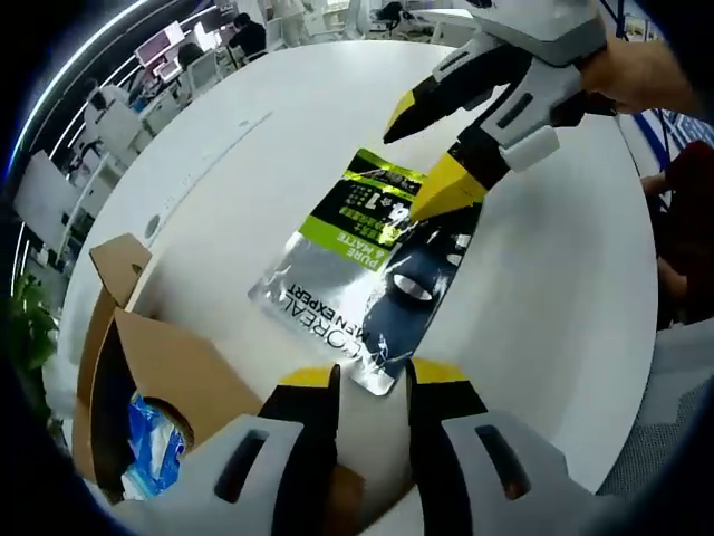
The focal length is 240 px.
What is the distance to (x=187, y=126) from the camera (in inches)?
15.01

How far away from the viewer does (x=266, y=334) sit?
0.478 ft

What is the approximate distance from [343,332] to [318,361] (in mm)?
24

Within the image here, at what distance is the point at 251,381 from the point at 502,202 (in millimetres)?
231

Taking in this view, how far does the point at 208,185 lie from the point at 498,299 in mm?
321

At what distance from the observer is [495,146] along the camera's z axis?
0.274 feet

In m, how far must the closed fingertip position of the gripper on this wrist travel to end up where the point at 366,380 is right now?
0.021

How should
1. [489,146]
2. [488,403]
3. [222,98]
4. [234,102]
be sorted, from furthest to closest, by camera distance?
[222,98] → [234,102] → [488,403] → [489,146]

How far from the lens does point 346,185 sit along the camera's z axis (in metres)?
0.191

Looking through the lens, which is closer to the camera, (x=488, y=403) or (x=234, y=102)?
(x=488, y=403)

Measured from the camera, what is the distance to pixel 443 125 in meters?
0.216

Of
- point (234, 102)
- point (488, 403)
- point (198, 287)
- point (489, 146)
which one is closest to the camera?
point (489, 146)

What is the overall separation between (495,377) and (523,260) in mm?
84

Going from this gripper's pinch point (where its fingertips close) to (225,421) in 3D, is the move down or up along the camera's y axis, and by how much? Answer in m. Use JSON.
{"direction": "down", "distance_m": 0.029}

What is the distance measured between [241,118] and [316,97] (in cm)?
13.7

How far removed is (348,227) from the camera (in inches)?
6.77

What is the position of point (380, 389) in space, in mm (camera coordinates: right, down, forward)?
(8, 75, 121)

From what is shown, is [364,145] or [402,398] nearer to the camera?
[402,398]

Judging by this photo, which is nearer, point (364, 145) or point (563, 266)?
point (563, 266)

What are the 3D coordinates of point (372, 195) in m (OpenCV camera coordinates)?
(0.004, -0.049, 0.182)

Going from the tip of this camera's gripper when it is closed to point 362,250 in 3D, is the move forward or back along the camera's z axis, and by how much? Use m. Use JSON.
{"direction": "forward", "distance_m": 0.038}

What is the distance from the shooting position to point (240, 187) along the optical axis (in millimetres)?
218

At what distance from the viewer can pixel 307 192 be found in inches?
7.74

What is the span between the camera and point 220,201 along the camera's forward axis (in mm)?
215

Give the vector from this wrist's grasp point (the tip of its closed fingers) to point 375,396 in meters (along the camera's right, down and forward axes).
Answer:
(0.008, 0.031, -0.003)

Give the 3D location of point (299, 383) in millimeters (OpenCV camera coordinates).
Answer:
(-28, 52, 86)

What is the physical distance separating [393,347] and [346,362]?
0.029 metres
